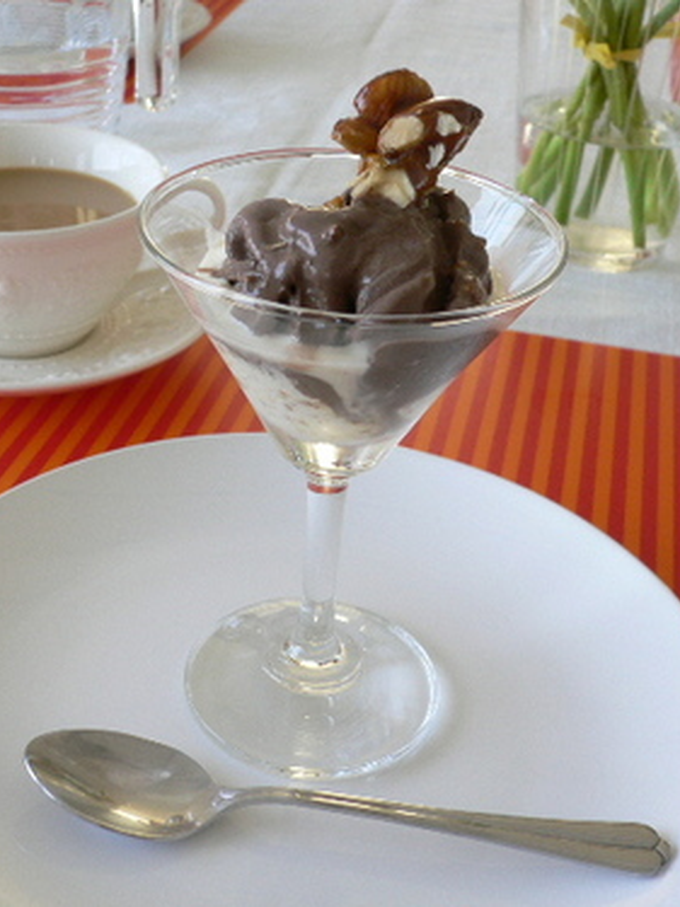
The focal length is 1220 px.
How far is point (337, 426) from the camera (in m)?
0.25
